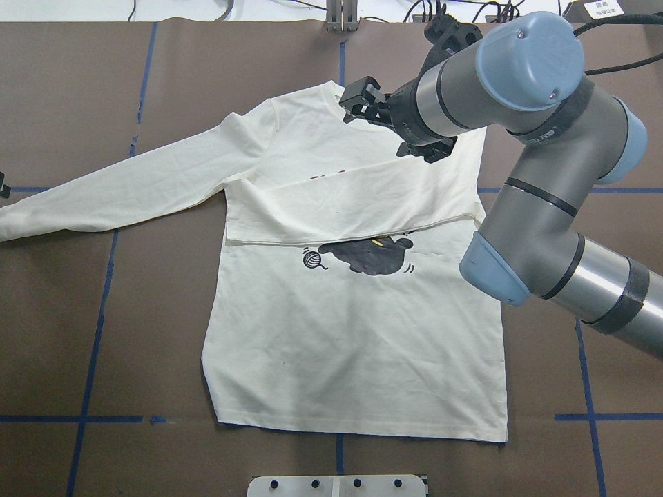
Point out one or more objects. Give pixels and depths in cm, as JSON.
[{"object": "aluminium frame post", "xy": [341, 15], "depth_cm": 99.0}]
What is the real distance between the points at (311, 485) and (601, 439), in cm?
45.2
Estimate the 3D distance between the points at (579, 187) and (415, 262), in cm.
42.0
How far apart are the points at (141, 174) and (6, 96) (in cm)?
35.4
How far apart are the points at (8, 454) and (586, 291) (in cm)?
84.1
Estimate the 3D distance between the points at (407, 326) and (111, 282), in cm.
51.1
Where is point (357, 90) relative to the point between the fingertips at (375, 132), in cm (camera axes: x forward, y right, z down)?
-9.9, -2.6, -2.8
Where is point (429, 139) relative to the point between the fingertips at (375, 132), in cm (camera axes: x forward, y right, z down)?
-13.7, 5.5, 4.1
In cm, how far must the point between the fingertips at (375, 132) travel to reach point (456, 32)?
18.6
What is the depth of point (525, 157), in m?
0.468
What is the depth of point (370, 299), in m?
0.824
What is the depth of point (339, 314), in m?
0.814
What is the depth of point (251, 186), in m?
0.863
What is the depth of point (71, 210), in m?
0.878
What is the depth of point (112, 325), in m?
0.802
